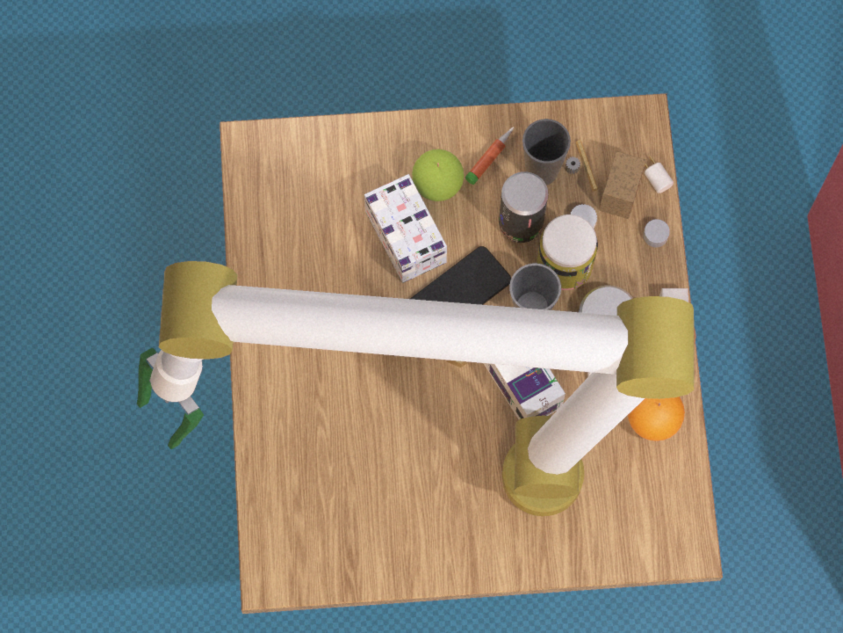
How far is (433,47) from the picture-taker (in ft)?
12.61

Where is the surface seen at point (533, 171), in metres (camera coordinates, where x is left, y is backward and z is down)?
(-0.163, -3.058, -0.210)

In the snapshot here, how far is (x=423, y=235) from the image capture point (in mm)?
3011

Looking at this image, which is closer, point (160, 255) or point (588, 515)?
point (588, 515)

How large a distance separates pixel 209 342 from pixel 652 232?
85.3 cm

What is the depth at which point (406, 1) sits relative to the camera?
3.87 metres

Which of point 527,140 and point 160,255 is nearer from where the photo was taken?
point 527,140

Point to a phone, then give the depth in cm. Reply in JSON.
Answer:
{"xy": [468, 280], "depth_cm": 305.6}

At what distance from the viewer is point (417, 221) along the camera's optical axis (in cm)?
301.7

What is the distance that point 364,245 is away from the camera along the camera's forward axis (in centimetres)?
308.1

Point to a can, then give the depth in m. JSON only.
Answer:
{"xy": [522, 207], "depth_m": 2.969}

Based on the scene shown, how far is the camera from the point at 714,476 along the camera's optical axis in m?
3.60

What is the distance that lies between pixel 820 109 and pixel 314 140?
1115 mm

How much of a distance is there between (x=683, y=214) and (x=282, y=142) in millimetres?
914

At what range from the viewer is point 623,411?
2.50m

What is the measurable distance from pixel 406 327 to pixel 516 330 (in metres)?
0.13

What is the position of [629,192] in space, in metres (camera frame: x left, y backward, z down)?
(-0.299, -3.032, -0.178)

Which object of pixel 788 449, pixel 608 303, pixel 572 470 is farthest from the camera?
pixel 788 449

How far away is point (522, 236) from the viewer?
305.1 cm
